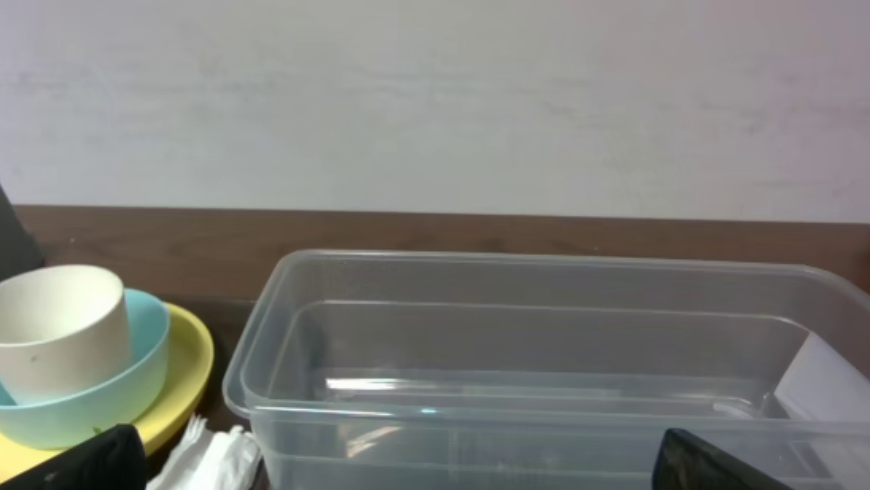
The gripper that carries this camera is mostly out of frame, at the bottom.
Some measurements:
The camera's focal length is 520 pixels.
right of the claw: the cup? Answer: No.
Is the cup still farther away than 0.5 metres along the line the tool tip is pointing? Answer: No.
